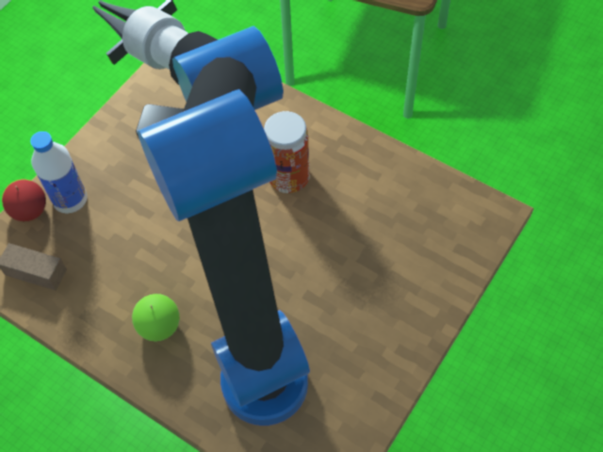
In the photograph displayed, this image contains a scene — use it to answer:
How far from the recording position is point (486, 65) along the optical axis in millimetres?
2693

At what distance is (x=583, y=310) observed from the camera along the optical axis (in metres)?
2.27

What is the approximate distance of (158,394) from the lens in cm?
126.3

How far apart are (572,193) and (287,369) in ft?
5.09

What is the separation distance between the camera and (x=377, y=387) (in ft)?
4.13

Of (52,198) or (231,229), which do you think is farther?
(52,198)

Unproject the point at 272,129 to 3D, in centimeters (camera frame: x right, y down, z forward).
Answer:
(-4.4, -14.8, 132.6)

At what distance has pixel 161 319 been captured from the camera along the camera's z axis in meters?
1.26

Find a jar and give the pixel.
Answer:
(289, 151)

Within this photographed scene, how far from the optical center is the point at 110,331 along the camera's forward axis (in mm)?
1315

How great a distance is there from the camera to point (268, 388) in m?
1.15

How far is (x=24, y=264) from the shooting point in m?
1.33

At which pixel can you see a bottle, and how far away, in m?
(57, 173), 1.330 m

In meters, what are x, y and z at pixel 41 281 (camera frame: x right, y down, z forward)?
(-0.402, 0.085, 1.335)

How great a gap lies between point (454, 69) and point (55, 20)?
1.31 meters

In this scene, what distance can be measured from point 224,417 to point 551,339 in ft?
4.08

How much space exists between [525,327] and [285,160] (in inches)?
45.29

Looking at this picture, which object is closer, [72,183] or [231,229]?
[231,229]

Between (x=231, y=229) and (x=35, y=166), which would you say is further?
(x=35, y=166)
